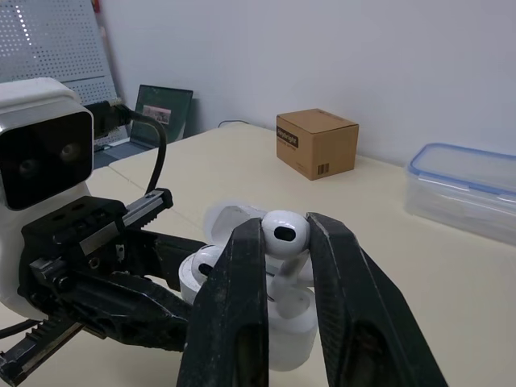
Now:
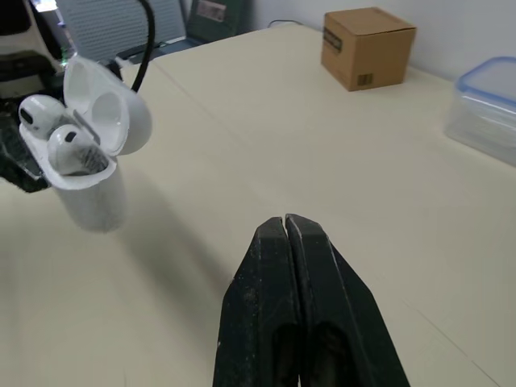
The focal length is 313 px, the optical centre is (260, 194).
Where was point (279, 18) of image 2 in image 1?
[225, 119]
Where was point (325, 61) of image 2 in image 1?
[281, 155]
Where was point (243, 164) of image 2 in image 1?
hidden
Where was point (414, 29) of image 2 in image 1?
[357, 125]
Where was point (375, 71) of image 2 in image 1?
[330, 161]
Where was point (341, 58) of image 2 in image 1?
[299, 152]
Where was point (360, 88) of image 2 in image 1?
[320, 176]
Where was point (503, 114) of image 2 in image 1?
[454, 191]
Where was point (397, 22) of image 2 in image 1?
[341, 121]
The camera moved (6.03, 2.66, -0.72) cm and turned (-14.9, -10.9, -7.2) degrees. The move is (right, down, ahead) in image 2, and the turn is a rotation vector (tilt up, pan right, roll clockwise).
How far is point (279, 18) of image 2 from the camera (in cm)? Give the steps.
Match in image 1: (225, 119)
Lens distortion: small
Without the rotation = (225, 119) rotated by (14.9, 10.9, 7.2) degrees = (301, 25)
Parallax in x = 301 - 279 = 22 px
Pixels from centre = 301 - 260 = 41 px
Depth = (focal length · move right - pixels from centre · move ahead) / parallax = (313 · 6.03 - 41 · (-0.72)) / 22 = (1887.39 - (-29.52)) / 22 = 1916.91 / 22 = 87.1 cm
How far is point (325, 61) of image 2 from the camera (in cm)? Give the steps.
Match in image 1: (281, 155)
Lens distortion: small
Without the rotation = (281, 155) rotated by (14.9, 10.9, 7.2) degrees = (357, 72)
Parallax in x = 357 - 325 = 32 px
Pixels from centre = 357 - 260 = 97 px
Depth = (focal length · move right - pixels from centre · move ahead) / parallax = (313 · 6.03 - 97 · (-0.72)) / 32 = (1887.39 - (-69.84)) / 32 = 1957.23 / 32 = 61.2 cm
